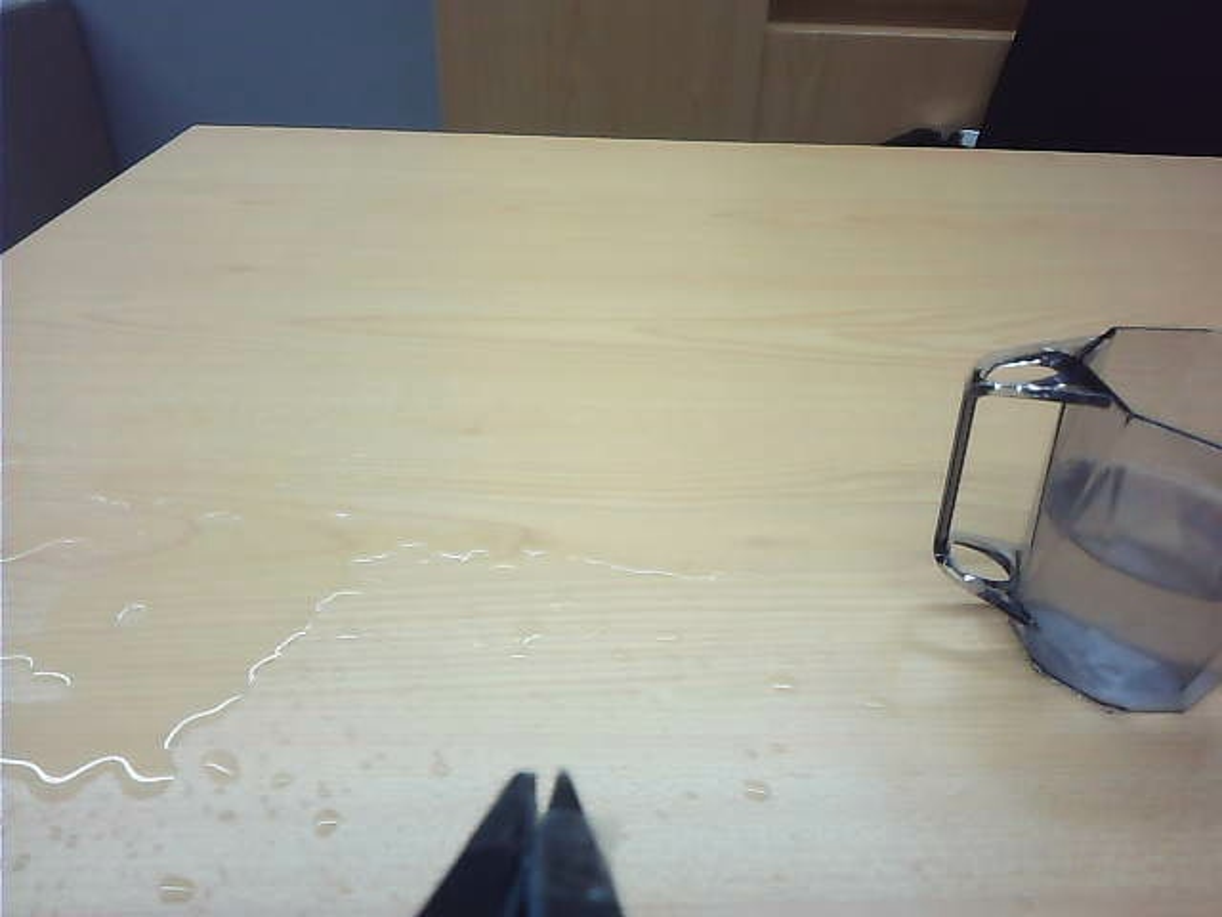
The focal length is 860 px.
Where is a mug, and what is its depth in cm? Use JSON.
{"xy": [1127, 537], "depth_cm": 24.7}
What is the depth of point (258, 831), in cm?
23.5
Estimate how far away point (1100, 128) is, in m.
1.256
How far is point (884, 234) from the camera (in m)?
0.645
